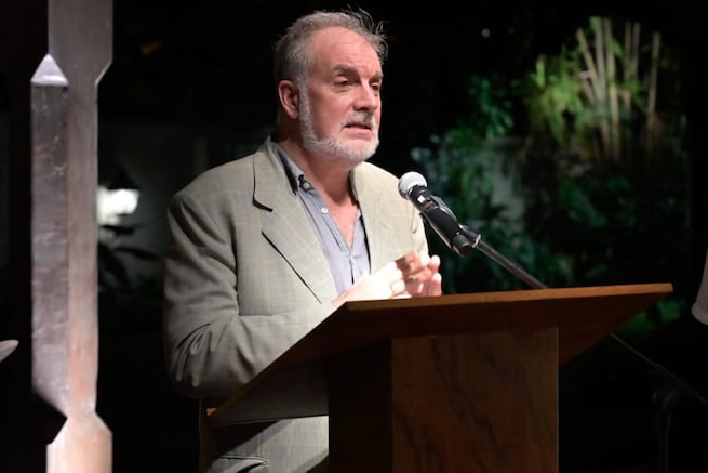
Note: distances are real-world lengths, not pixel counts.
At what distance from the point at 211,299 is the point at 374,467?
103cm

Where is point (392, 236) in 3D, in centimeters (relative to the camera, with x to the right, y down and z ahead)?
(9, 0, 483)

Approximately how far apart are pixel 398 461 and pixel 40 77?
407 cm

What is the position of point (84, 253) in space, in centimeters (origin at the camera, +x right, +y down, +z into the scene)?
(-92, 6, 726)

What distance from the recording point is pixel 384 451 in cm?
326

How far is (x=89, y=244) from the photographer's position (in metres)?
7.28

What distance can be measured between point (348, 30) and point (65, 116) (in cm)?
250

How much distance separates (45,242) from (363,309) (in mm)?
4396

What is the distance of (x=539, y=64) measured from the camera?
16446mm

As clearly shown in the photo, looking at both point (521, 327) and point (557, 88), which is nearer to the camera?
point (521, 327)

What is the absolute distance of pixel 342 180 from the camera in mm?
4818

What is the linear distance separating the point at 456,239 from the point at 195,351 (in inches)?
26.5

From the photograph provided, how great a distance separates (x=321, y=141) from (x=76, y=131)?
8.71 feet

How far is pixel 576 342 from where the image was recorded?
3.74 meters

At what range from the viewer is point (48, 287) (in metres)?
7.11

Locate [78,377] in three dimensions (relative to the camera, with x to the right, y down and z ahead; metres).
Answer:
(-0.94, 0.48, 7.29)

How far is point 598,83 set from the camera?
17323mm

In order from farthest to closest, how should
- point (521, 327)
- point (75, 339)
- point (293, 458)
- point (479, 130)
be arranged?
point (479, 130) → point (75, 339) → point (293, 458) → point (521, 327)

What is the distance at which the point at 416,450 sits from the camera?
128 inches

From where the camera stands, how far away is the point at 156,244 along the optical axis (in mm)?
15433

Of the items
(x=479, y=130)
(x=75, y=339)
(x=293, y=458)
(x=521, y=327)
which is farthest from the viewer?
(x=479, y=130)

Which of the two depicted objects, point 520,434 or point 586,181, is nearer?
point 520,434

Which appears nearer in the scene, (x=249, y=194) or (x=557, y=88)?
(x=249, y=194)
